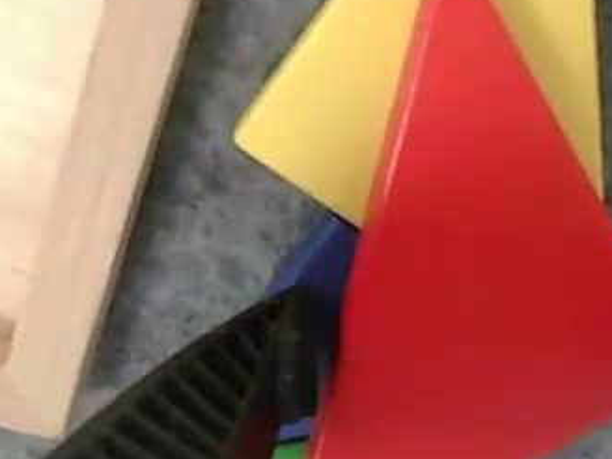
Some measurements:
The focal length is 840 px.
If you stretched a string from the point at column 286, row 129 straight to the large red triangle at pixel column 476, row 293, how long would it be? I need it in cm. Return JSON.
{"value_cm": 3.5}
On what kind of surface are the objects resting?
A mottled grey surface.
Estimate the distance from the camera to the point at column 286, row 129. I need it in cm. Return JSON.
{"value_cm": 11.6}
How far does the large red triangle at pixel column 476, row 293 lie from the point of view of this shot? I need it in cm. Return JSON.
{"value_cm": 11.8}
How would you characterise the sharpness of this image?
The image is somewhat soft and blurry, with little fine detail.
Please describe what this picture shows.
A black, ribbed gripper finger reaches towards a cluster of overlapping red, yellow, blue and green pieces, with the edge of a light wooden object on the left.
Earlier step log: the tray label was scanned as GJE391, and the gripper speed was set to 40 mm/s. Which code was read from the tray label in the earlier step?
The tray label was scanned as GJE391.
